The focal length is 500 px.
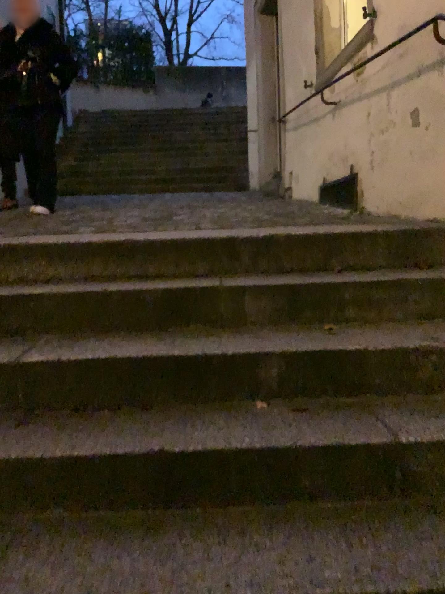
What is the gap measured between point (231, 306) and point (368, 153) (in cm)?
172

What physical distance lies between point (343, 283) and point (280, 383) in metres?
0.55

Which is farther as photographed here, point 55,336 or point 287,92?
point 287,92

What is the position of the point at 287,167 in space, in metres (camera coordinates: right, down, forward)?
(0.65, -1.21, 4.88)

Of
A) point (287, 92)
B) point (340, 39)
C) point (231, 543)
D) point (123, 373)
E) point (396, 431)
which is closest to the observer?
point (231, 543)

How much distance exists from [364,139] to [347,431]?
2268 mm

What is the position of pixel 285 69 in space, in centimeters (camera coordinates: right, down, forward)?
(60, -209, 469)

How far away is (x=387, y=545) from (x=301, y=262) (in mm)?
1205

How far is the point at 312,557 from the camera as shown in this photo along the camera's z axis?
1.04 m

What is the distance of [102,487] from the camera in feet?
4.09

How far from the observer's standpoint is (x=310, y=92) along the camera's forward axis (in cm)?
417

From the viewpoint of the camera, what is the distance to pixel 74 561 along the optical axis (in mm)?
1053

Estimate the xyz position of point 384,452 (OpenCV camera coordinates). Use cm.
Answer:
(41, 41, 125)

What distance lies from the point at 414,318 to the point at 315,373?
480 millimetres

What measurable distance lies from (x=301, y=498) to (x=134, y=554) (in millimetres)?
427

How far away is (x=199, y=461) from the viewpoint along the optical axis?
4.06 ft

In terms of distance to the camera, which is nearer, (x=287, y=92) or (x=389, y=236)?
(x=389, y=236)

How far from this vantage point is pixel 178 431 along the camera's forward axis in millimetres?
1305

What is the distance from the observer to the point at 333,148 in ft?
11.9

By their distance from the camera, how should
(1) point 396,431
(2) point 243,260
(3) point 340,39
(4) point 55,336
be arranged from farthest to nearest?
(3) point 340,39 → (2) point 243,260 → (4) point 55,336 → (1) point 396,431

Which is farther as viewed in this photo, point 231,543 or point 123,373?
point 123,373

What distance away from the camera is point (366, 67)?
3002 millimetres

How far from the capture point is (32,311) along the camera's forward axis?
1.81 meters
